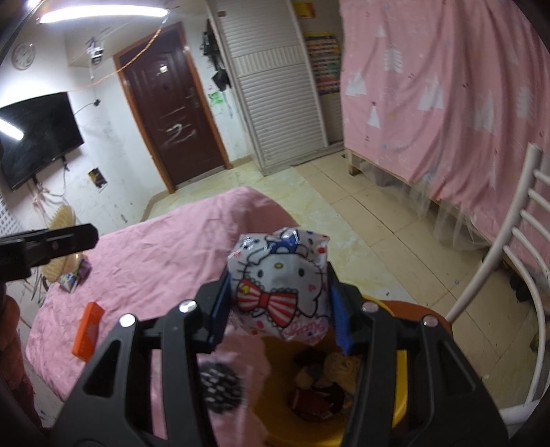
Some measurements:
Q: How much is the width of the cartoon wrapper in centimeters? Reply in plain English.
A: The span of the cartoon wrapper from edge to edge is 4.5 cm.
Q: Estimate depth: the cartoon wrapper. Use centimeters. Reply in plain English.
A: In this image, the depth of the cartoon wrapper is roughly 8.6 cm.
